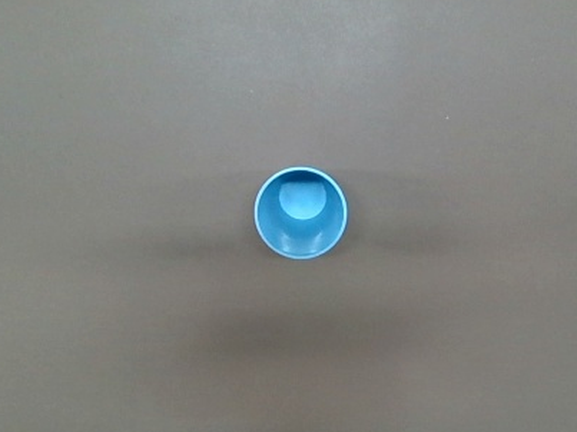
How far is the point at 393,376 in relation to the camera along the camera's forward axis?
614mm

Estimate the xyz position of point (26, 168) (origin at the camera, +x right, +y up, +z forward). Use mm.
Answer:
(-262, 47, 580)

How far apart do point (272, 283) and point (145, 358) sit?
0.17 metres

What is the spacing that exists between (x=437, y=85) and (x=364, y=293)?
228 mm

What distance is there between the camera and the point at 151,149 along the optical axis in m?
0.57

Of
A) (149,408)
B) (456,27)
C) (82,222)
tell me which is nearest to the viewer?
(456,27)

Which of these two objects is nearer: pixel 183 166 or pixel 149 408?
pixel 183 166

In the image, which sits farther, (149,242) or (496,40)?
(149,242)

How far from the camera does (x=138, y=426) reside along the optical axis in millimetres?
639

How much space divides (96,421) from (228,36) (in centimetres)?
44.9

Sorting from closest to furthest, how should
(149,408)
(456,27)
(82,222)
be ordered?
(456,27)
(82,222)
(149,408)

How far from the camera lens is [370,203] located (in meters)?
0.57

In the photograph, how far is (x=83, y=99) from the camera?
0.56 metres

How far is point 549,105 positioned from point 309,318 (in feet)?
1.09

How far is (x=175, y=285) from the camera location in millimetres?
601

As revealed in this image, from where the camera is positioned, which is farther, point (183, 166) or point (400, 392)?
point (400, 392)

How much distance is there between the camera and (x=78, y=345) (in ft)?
2.03

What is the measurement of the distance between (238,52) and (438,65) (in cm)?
19.5

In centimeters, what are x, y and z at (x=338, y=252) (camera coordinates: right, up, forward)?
(5.4, -3.9, 58.7)

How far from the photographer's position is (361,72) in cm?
54.7

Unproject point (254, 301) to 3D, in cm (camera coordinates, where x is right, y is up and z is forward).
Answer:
(-3.7, -9.3, 60.2)

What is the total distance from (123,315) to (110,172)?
6.12 inches

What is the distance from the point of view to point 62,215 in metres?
0.59
